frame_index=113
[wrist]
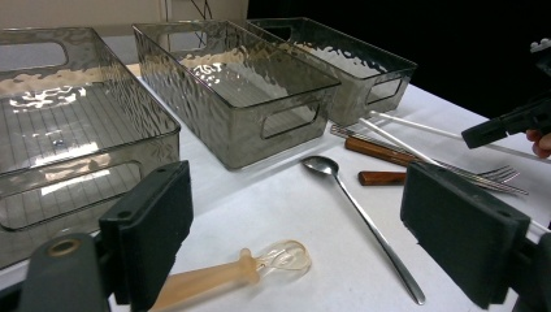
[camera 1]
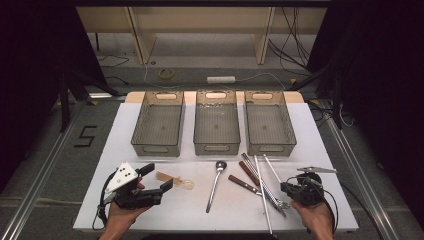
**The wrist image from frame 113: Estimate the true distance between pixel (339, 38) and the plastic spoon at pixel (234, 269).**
0.474 m

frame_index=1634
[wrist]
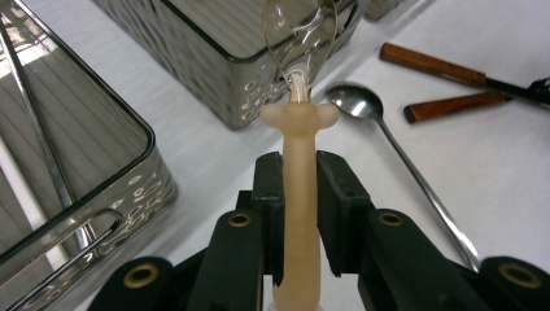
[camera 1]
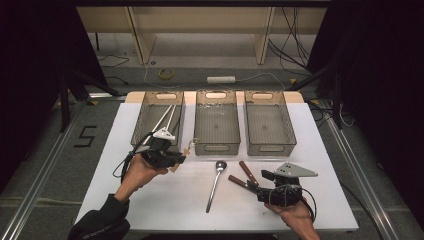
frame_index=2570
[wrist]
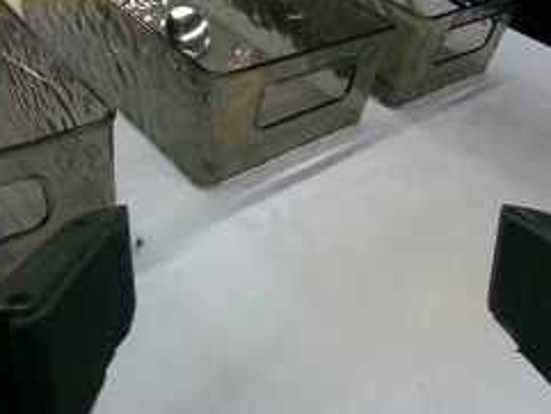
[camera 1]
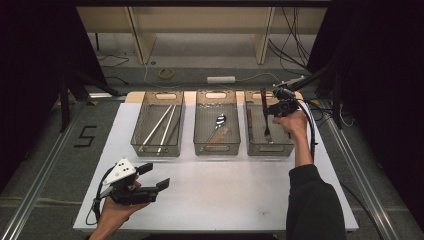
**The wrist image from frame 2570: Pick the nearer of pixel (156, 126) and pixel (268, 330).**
pixel (268, 330)

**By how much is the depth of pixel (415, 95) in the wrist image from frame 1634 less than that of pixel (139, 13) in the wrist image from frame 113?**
0.478 m

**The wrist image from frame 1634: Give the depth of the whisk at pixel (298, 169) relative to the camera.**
0.086 m

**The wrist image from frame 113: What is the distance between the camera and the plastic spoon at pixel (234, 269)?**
0.201 m

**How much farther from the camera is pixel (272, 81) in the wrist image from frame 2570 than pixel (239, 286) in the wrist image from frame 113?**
0.064 m

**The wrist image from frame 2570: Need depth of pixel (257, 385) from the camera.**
0.212 m

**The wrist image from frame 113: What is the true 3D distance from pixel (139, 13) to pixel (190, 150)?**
0.606 m

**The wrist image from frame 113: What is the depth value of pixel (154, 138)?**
0.201 m

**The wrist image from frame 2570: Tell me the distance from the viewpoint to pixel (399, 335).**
0.241 m

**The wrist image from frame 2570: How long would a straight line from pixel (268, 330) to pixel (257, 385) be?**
0.027 m

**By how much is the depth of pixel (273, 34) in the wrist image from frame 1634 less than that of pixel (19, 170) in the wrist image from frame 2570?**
0.090 m

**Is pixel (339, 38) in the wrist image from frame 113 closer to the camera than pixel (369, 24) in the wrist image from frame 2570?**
no

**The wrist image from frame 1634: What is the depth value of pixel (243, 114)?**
0.191 m

